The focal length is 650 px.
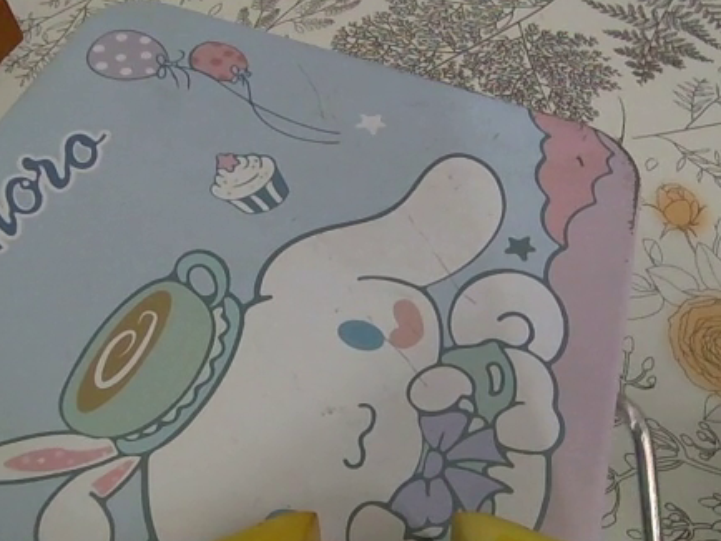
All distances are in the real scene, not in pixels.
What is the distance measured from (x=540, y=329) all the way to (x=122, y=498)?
0.08m

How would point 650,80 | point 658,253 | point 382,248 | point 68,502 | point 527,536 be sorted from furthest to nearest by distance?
point 650,80 > point 658,253 > point 382,248 > point 68,502 > point 527,536

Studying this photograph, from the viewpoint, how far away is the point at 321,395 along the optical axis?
0.381 feet

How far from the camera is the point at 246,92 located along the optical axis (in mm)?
150

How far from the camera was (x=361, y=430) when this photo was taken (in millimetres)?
113

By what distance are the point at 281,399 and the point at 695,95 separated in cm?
23.4

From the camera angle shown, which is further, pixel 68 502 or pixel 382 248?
pixel 382 248

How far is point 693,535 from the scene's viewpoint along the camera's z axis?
17.0 centimetres

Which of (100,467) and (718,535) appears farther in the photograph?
(718,535)

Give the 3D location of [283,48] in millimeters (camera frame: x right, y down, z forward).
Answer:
(-18, -52, 157)

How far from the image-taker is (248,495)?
0.11 m

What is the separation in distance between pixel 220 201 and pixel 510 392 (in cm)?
7.0

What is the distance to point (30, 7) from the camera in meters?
0.26

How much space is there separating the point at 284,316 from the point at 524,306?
0.05m

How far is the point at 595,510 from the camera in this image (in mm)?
106

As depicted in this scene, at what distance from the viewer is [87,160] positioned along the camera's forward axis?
0.453ft

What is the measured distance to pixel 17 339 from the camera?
0.12 m

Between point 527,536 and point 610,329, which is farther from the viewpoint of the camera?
point 610,329

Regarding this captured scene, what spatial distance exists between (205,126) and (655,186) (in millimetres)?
170

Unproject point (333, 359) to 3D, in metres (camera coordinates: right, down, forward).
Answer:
(-0.005, 0.017, 0.120)

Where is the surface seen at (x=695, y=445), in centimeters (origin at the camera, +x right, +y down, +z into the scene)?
(9.8, 5.1, 18.4)

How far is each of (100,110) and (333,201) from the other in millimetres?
56

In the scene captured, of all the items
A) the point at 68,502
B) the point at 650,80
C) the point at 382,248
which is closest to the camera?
the point at 68,502
